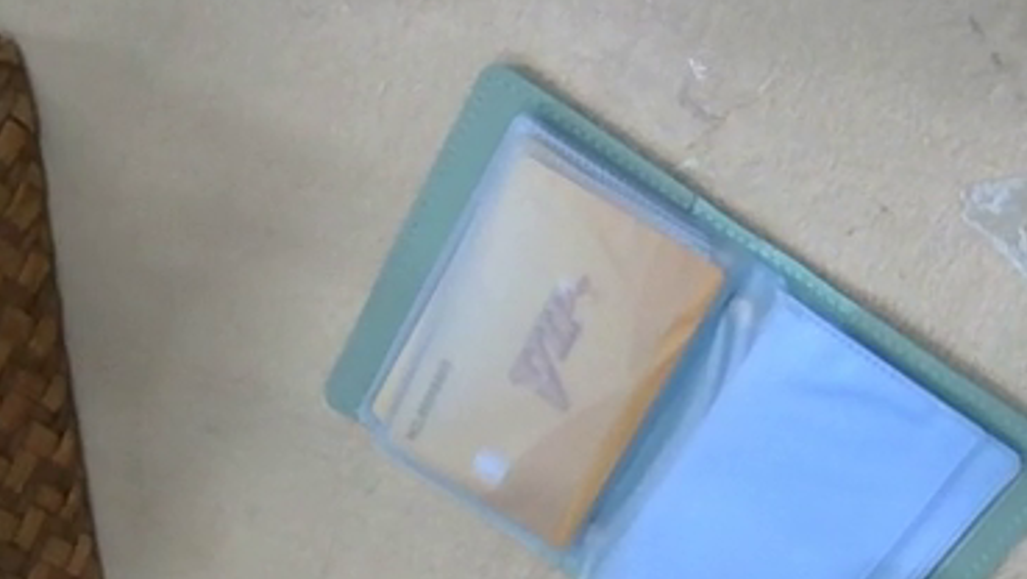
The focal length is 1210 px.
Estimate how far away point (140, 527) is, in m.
0.375
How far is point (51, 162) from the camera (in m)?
0.346
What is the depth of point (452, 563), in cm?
33.3
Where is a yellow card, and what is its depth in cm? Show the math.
Location: (535, 363)
Edges: (442, 284), (648, 406)
Apparent size = √((648 − 442)² + (406 − 284)²) = 239 px
Real size ≈ 5.8 cm
Distance from the camera = focal length × real size ÷ apparent size = 1210 × 5.8 ÷ 239 = 29.4 cm
